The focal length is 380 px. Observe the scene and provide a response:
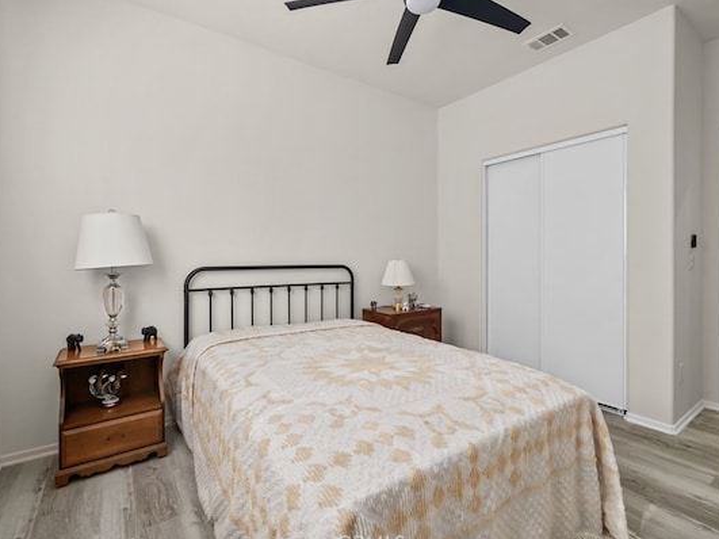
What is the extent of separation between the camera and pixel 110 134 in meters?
2.32

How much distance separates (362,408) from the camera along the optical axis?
52.2 inches

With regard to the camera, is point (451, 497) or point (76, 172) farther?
point (76, 172)

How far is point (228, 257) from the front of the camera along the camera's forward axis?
2748 millimetres

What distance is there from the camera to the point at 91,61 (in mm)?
2271

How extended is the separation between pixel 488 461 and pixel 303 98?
291 cm

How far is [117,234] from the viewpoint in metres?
2.03

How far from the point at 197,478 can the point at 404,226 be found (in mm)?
2715

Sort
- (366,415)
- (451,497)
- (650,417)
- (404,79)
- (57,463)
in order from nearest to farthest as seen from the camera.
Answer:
1. (451,497)
2. (366,415)
3. (57,463)
4. (650,417)
5. (404,79)

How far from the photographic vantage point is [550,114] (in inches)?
122

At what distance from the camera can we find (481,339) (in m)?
3.72

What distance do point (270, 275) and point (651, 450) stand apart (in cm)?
271

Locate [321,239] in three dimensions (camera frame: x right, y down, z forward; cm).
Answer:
(-32, -26, 320)

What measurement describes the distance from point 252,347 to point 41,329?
1197mm

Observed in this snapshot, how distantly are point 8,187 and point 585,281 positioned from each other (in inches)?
150

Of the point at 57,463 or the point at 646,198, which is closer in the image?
the point at 57,463

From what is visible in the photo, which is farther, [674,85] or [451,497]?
[674,85]

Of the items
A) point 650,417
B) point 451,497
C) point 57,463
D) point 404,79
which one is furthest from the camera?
point 404,79

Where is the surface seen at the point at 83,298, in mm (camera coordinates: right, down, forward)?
(-1634, 171, 2248)

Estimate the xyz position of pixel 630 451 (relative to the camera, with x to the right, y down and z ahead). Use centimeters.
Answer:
(159, 107, 225)

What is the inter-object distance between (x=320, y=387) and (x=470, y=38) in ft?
8.79

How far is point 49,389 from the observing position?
218 centimetres

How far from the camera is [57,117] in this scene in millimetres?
2180
